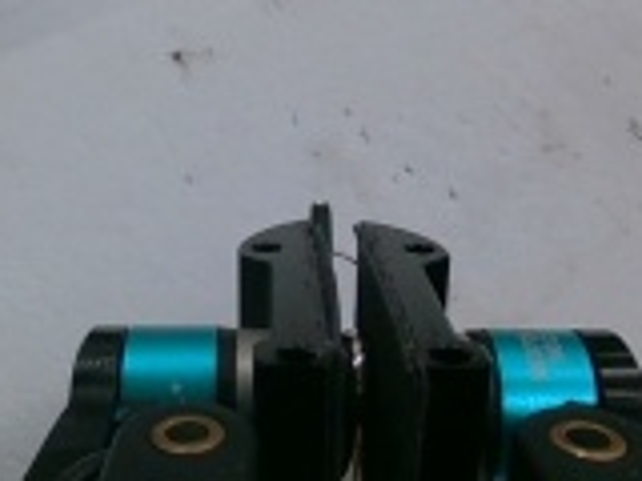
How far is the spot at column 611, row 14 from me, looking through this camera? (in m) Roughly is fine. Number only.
0.31
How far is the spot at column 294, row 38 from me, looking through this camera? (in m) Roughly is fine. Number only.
0.27
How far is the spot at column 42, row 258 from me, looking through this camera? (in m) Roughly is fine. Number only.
0.21
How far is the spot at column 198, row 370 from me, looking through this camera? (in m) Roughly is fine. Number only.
0.09
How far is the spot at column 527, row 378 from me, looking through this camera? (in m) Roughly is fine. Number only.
0.08
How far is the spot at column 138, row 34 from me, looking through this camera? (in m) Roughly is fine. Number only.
0.26
